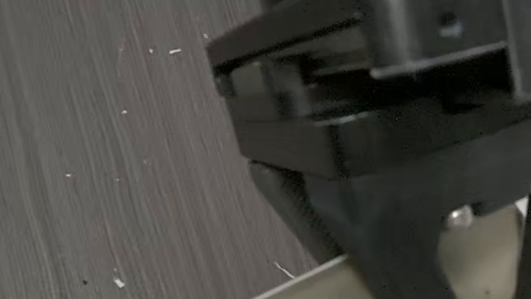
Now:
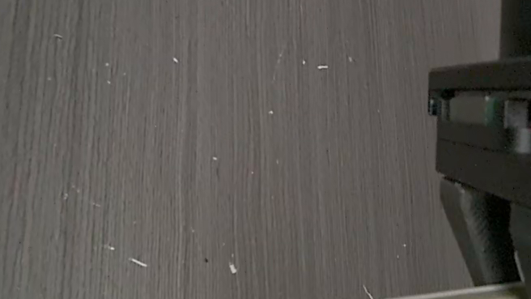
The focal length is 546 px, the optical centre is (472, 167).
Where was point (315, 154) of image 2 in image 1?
[186, 144]
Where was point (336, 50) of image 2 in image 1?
[185, 31]
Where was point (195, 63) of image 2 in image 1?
[16, 80]
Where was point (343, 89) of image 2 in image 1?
[204, 70]
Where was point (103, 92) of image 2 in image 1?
out of view
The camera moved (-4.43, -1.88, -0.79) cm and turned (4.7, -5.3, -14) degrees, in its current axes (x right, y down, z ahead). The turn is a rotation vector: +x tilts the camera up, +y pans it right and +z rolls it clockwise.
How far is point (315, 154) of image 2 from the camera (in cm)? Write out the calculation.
Same point in image 1: (186, 144)
Lens distortion: small
With the camera's turn undone = (186, 144) rotated by (-4.7, 5.3, 14) degrees = (256, 129)
Parallax in x = 256 - 315 = -59 px
Pixels from centre = 256 - 472 = -216 px
Depth = (focal length * move right - pixels from centre * move ahead) / parallax = (546 * (-4.43) - (-216) * (-0.79)) / (-59) = (-2418.78 - 170.64) / (-59) = -2589.42 / (-59) = 43.9 cm
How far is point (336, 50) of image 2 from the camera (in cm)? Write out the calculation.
Same point in image 1: (185, 31)
Lens distortion: small, but non-square pixels can throw off triangulation
Depth by eye ~ 48.3 cm
